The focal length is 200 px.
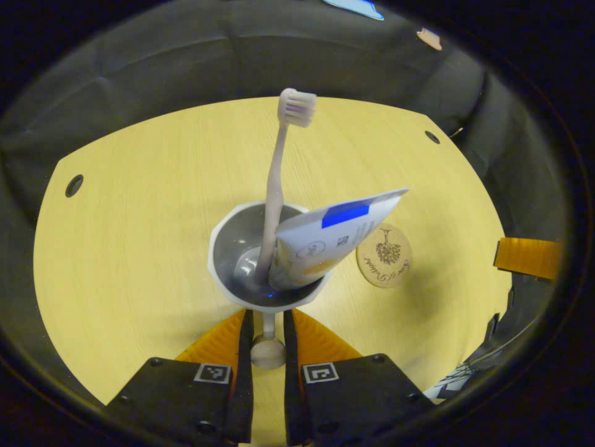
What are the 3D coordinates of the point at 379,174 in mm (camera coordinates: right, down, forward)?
(150, -98, 322)

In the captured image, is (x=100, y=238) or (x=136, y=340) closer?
(x=136, y=340)

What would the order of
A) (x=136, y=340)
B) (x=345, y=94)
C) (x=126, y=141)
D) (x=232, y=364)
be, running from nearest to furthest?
(x=232, y=364), (x=136, y=340), (x=126, y=141), (x=345, y=94)

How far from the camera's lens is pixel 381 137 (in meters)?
0.378

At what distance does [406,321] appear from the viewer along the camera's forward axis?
0.222 meters

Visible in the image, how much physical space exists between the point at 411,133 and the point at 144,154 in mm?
647

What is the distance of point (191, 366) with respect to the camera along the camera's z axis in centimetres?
5.5

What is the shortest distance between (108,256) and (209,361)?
10.37 inches

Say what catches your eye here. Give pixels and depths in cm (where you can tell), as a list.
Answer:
- cup (242,255)
- coaster (383,254): 25.8 cm

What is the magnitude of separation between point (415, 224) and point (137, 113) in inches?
26.14

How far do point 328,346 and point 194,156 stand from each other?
341mm

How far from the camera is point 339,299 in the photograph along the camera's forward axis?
22.4 centimetres

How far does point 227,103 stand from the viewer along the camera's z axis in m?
0.365

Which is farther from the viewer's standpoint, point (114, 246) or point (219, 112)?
point (219, 112)

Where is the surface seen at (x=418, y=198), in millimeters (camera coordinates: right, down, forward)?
(231, -52, 317)

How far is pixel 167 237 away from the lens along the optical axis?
21.8cm

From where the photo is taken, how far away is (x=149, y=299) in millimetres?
176

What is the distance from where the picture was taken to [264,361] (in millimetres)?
88
